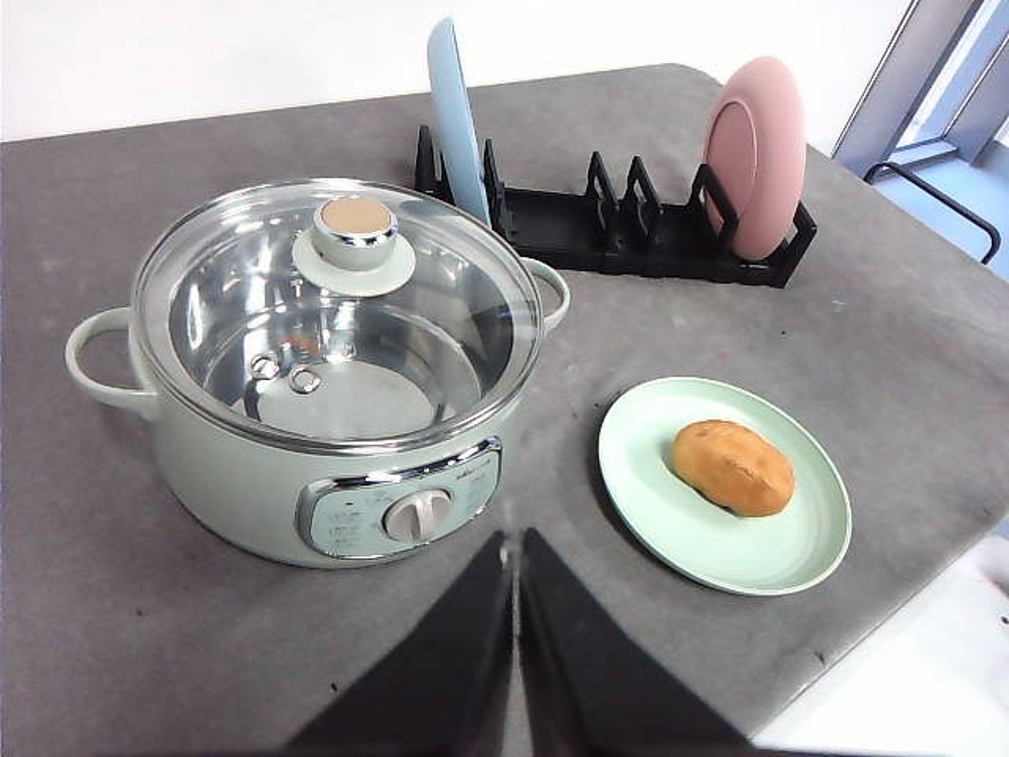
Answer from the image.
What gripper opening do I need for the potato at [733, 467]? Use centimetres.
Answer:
6.3
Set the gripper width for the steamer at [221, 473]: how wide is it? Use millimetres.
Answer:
264
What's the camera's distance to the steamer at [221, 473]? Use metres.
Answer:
0.388
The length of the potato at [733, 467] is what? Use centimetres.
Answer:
9.5
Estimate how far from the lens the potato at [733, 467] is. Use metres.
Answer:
0.533
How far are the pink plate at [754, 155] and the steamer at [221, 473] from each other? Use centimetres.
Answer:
54.4
